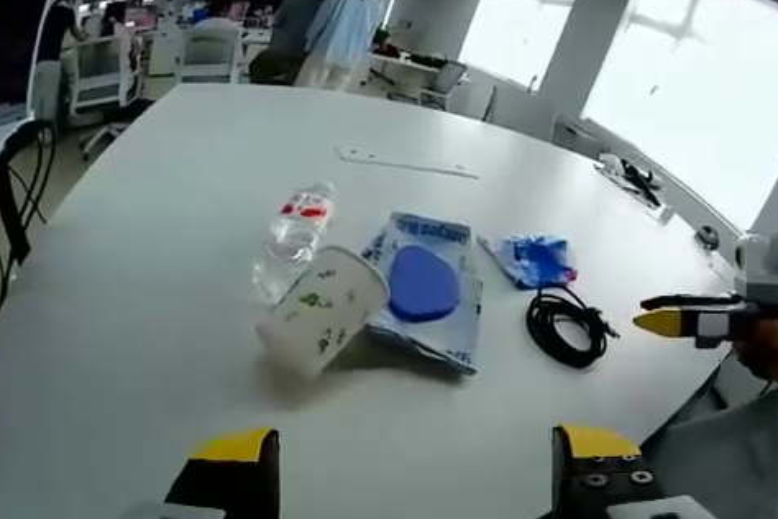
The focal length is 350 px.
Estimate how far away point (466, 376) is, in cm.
29.1
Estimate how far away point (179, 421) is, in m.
0.18
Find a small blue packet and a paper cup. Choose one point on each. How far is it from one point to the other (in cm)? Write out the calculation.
Small blue packet: pixel (539, 261), depth: about 47.2 cm
Paper cup: pixel (330, 303), depth: about 22.3 cm
Gap in the image plane: about 23.5 cm
Depth gap = 47.2 - 22.3 = 24.9 cm
Total distance = sqrt(gap in the image plane^2 + depth gap^2) = sqrt(23.5^2 + 24.9^2) = 34.2 cm
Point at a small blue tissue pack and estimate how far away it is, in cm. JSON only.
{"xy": [425, 258], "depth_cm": 38.6}
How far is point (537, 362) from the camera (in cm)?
32.8
